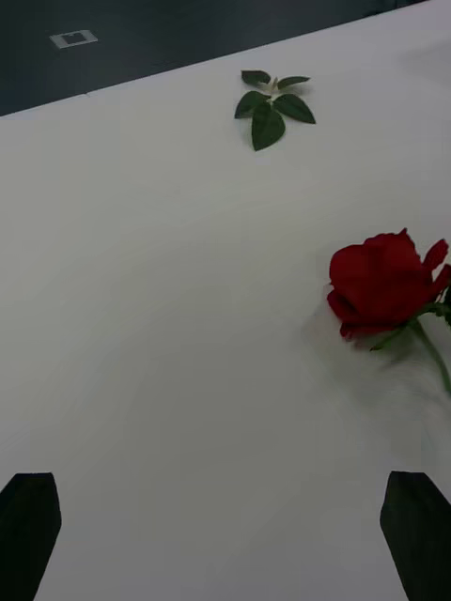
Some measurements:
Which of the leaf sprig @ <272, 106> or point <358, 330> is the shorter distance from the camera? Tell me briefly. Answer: Point <358, 330> is the nearer one.
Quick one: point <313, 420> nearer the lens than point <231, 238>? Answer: yep
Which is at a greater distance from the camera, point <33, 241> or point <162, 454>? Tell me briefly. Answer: The farther one is point <33, 241>.
